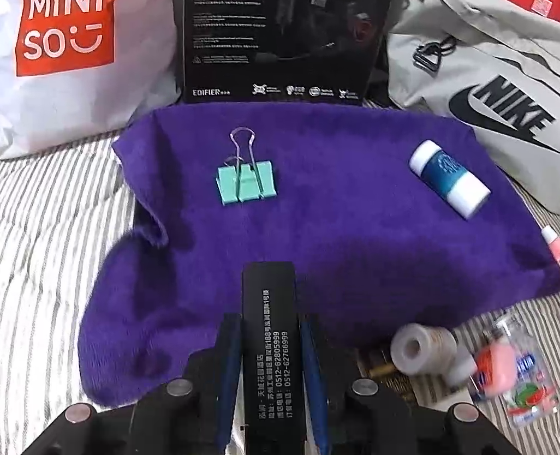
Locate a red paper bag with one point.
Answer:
(558, 6)

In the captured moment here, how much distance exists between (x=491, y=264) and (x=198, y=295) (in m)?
0.24

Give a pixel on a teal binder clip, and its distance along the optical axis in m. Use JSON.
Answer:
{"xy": [245, 181], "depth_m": 0.249}

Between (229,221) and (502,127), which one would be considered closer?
(229,221)

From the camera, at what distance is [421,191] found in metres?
0.29

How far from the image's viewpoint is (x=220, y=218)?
0.24 meters

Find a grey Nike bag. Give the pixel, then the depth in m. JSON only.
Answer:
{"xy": [515, 105], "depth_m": 0.280}

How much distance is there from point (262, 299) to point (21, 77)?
0.26 meters

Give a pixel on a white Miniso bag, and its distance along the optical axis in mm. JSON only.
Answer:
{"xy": [68, 12], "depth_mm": 171}

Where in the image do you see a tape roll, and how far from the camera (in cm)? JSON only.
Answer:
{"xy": [420, 346], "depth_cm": 17.1}

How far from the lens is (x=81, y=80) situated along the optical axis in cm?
22.0

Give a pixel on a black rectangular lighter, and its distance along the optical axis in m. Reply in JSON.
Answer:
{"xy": [272, 350], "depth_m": 0.111}

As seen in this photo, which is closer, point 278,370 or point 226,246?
point 278,370

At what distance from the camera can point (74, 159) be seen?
0.27 m

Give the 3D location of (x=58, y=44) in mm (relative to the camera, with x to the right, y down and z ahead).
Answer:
(-167, -142, 186)

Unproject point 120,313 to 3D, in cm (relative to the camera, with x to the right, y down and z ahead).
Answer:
(-7.7, 4.2, 14.6)

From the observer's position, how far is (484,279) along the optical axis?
0.766 ft

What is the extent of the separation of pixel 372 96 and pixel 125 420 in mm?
436

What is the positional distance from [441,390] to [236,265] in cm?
15.9

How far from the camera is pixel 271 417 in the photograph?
9.8 cm

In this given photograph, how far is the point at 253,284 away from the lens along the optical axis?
4.93 inches

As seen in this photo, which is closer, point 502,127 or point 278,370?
point 278,370

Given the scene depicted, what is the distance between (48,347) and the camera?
16.4 cm
